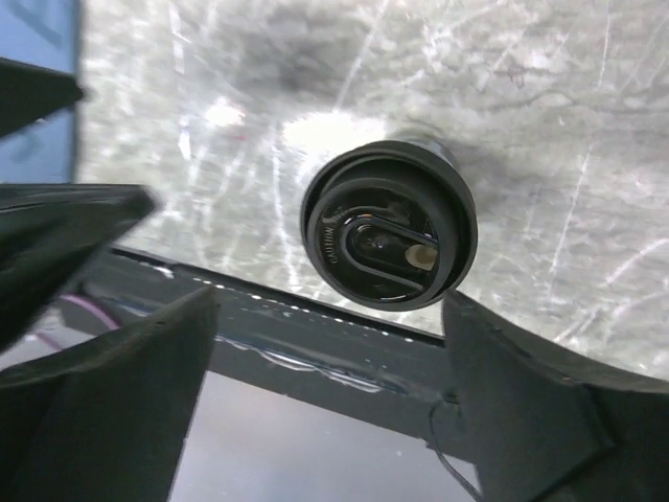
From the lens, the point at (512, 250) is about 11.2 inches away.
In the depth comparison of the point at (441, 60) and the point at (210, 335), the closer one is the point at (210, 335).
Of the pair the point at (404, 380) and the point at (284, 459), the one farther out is the point at (284, 459).
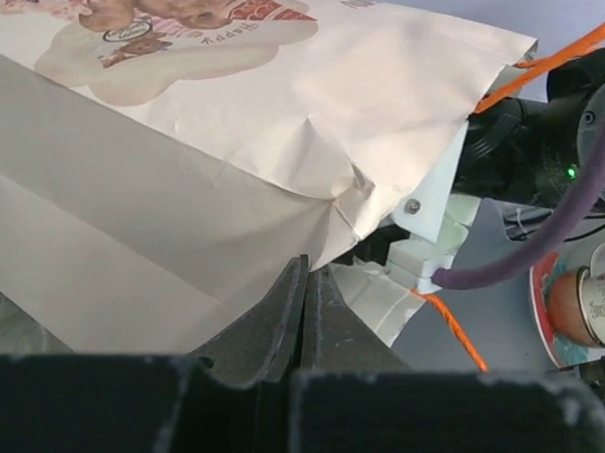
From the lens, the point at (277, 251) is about 6.2 inches away.
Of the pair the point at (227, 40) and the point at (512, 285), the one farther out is the point at (512, 285).
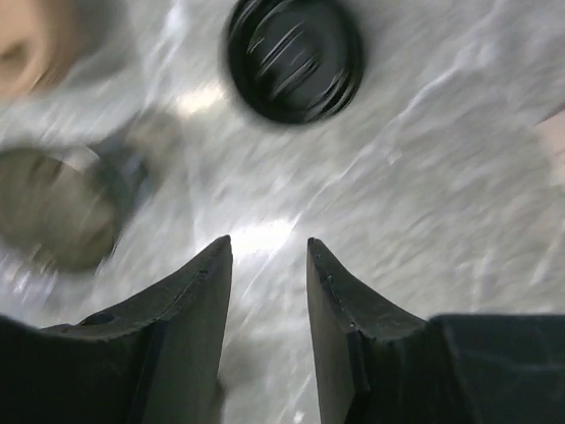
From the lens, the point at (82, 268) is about 9.6 inches away.
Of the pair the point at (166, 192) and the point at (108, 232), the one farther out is the point at (166, 192).
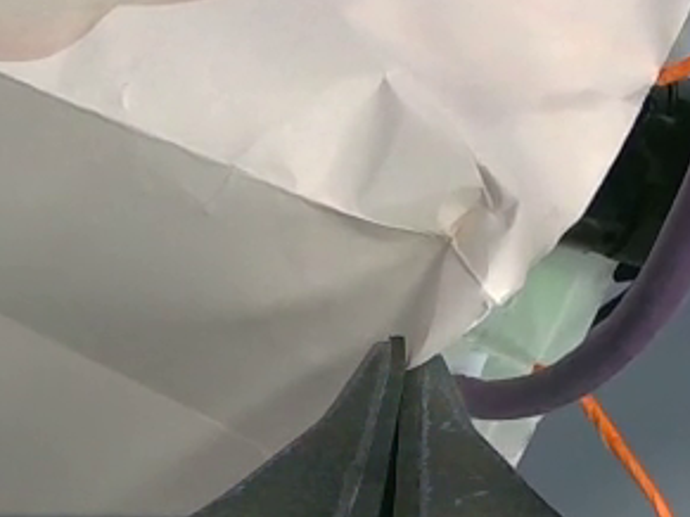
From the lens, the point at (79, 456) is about 7.5 inches away.
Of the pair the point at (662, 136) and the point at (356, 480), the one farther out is the point at (662, 136).
